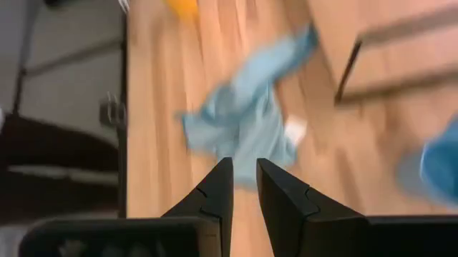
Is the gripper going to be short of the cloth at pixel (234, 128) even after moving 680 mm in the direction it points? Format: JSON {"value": false}
